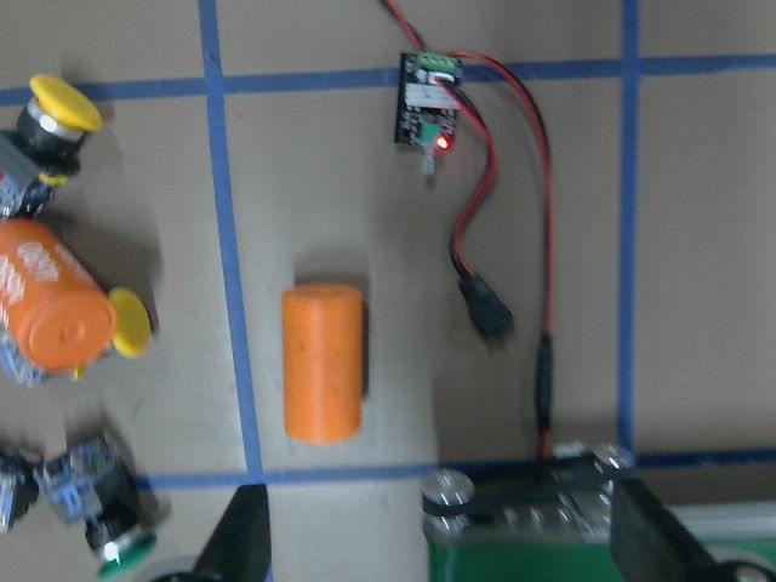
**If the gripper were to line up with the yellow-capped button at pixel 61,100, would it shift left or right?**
left

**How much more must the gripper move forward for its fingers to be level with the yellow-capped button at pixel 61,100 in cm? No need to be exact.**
15cm

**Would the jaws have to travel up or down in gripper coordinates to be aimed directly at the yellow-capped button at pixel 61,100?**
up

